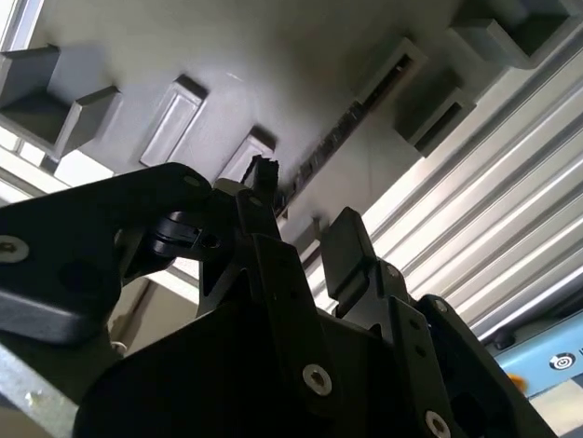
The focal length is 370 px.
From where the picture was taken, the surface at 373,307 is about 0.105 metres away.
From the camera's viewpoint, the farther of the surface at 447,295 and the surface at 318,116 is the surface at 447,295.
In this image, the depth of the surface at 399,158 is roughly 0.220 metres.
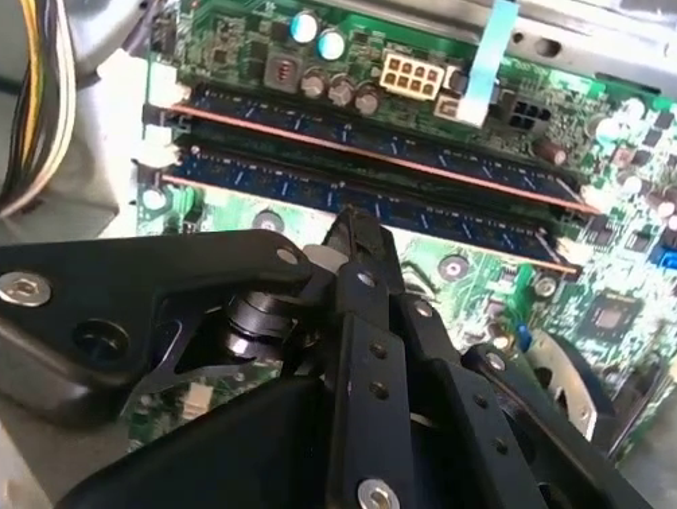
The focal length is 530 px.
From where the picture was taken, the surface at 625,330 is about 0.224 metres away.
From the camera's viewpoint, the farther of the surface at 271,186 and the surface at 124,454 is the surface at 271,186.
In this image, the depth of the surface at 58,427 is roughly 0.065 metres.
